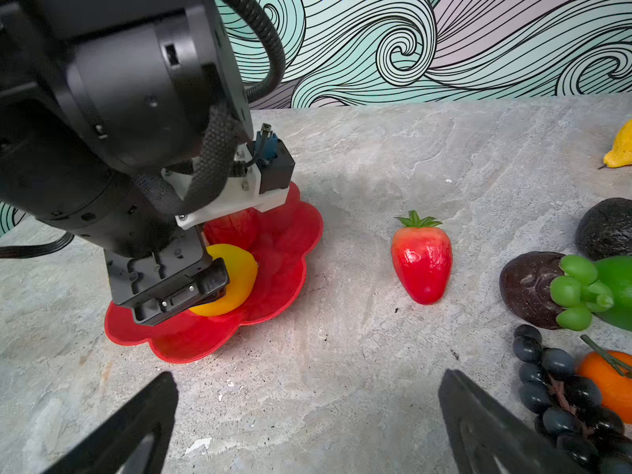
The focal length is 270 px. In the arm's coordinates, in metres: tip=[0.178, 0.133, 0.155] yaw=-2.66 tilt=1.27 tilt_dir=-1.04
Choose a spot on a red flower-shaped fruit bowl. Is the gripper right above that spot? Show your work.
Red flower-shaped fruit bowl: at (279, 234)
Going straight down, the gripper lands at: (342, 458)
Gap right in the picture ≈ -0.059 m
Gap up in the picture ≈ 0.225 m
Picture right, in the arm's axes = (cos(yaw), sin(yaw)) = (cos(-2.66), sin(-2.66)) = (-0.886, -0.463)
Picture up, in the arm's axes = (-sin(yaw), cos(yaw)) = (0.463, -0.886)
Move = gap right × picture right + gap up × picture up = -0.059 × (-0.886, -0.463) + 0.225 × (0.463, -0.886) = (0.156, -0.172) m
New position = tip + move = (0.178, 0.133) + (0.156, -0.172) = (0.334, -0.039) m
Length of the move = √(0.156² + (-0.172)²) = 0.232 m
Lined up (within 0.02 m)? 0.232 ≥ 0.02, so no
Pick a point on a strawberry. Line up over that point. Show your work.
Strawberry: at (422, 249)
Going straight down, the gripper lands at: (342, 458)
Gap right in the picture ≈ 0.096 m
Gap up in the picture ≈ 0.140 m
Picture right, in the arm's axes = (cos(yaw), sin(yaw)) = (cos(-2.66), sin(-2.66)) = (-0.886, -0.463)
Picture up, in the arm's axes = (-sin(yaw), cos(yaw)) = (0.463, -0.886)
Move = gap right × picture right + gap up × picture up = 0.096 × (-0.886, -0.463) + 0.140 × (0.463, -0.886) = (-0.020, -0.168) m
New position = tip + move = (0.178, 0.133) + (-0.020, -0.168) = (0.158, -0.035) m
Length of the move = √((-0.020)² + (-0.168)²) = 0.169 m
Lined up before moving (within 0.02 m)? 0.169 ≥ 0.02, so no
